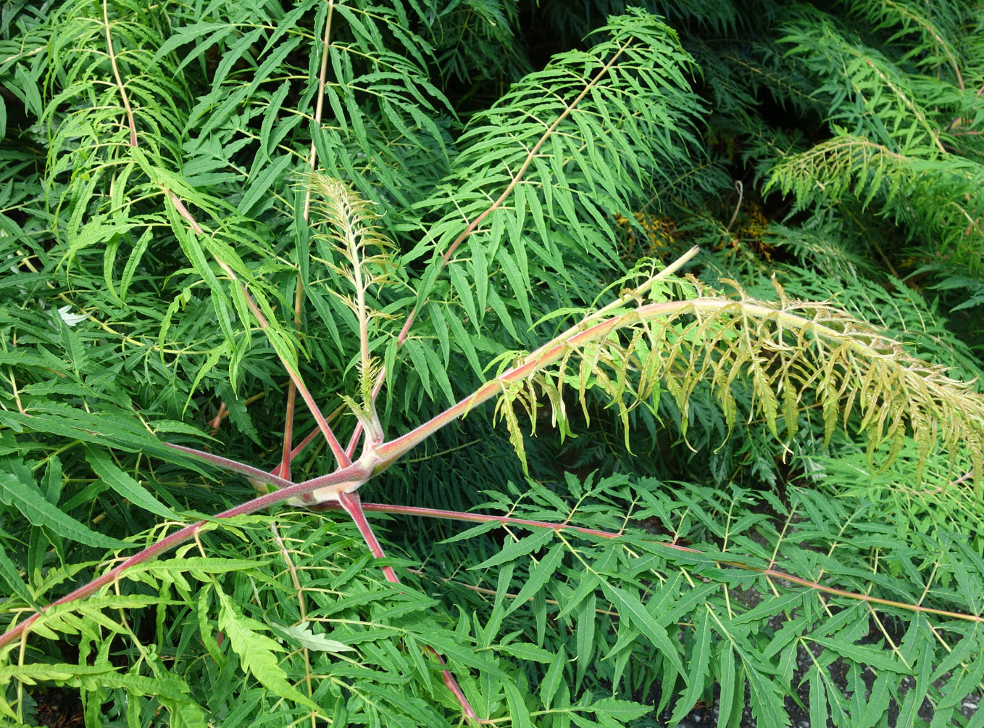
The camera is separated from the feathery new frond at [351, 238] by 86.4 cm.
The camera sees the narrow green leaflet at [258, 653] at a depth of 62.8 cm.
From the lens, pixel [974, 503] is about 119.5 cm away.
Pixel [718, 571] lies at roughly 81.9 cm from the camera.
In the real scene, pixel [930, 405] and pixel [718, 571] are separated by 23.2 cm, point to point.
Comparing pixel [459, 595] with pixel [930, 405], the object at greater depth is pixel [459, 595].
